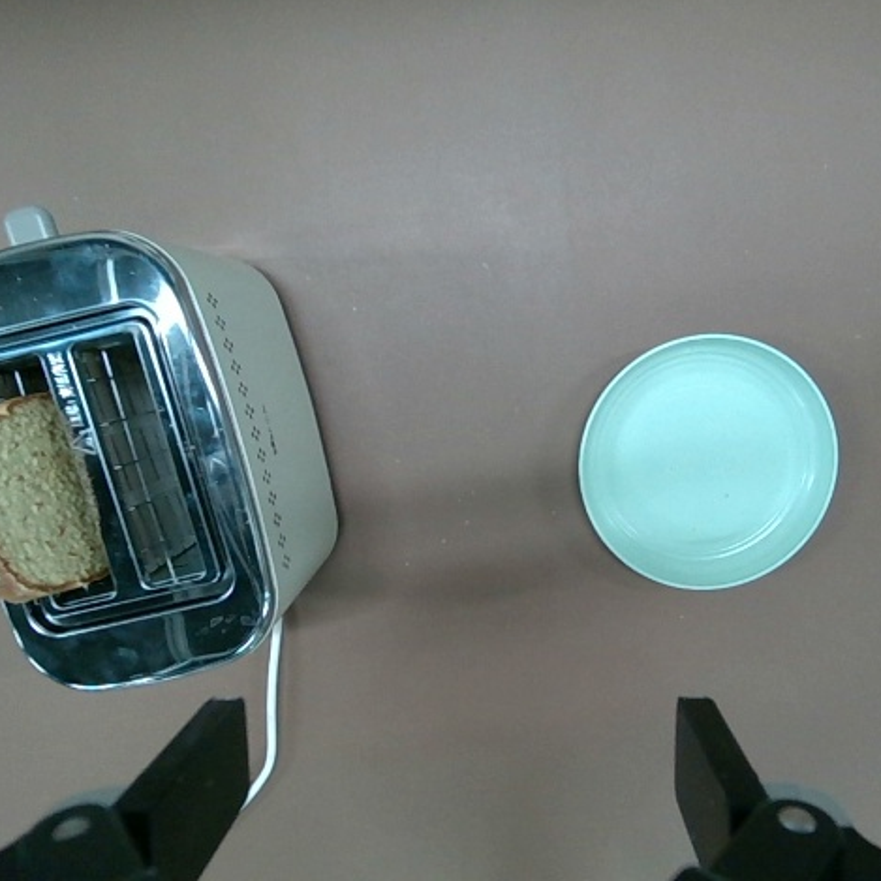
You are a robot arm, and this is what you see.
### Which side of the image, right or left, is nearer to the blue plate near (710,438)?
Right.

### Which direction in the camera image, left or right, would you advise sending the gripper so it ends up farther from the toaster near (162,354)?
Right.

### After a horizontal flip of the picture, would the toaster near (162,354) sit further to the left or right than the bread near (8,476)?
Left.

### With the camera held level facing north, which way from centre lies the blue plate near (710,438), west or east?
East.

